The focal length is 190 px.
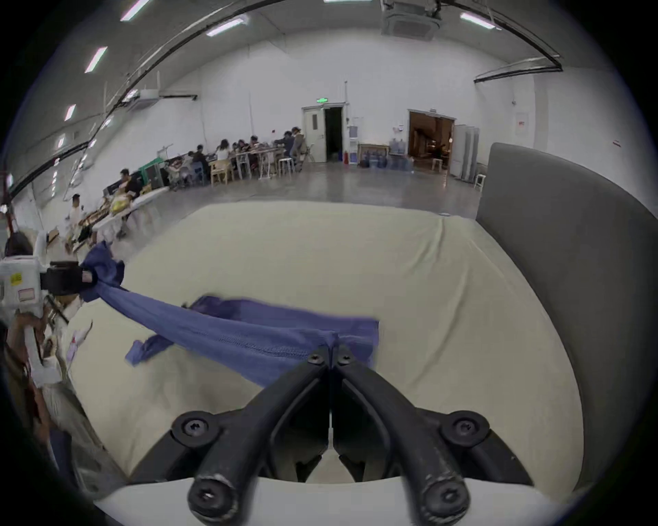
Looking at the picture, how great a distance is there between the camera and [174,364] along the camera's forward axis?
0.334 metres

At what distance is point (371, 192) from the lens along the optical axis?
130.54 inches

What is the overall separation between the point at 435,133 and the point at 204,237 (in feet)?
26.159

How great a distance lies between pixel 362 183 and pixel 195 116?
7.997m

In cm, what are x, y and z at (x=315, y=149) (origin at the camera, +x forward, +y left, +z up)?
(606.2, 48.7, 399.1)

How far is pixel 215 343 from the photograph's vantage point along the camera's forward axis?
0.340 meters

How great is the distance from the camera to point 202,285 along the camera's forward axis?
1.868ft

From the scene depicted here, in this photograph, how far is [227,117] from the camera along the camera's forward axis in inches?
216.30

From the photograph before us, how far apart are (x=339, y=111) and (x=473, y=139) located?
4.428 m

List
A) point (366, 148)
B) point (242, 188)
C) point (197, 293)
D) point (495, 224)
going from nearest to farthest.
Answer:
1. point (197, 293)
2. point (495, 224)
3. point (242, 188)
4. point (366, 148)

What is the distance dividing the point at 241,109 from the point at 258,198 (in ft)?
17.827

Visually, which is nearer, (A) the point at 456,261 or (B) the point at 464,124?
(A) the point at 456,261

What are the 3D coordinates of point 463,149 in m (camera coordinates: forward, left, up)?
(4.347, -4.120, 3.492)

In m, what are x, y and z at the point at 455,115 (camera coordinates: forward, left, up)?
(4.336, -4.235, 4.958)

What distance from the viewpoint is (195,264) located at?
2.206 feet

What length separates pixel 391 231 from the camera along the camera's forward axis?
33.30 inches

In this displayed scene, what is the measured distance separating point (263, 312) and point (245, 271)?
0.225m

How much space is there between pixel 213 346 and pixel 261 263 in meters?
0.370

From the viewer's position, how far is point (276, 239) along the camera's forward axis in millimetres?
806

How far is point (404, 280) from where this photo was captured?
0.577 metres

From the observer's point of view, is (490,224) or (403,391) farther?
(490,224)

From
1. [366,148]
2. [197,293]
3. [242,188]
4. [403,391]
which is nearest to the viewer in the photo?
[403,391]

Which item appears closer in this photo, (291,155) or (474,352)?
(474,352)
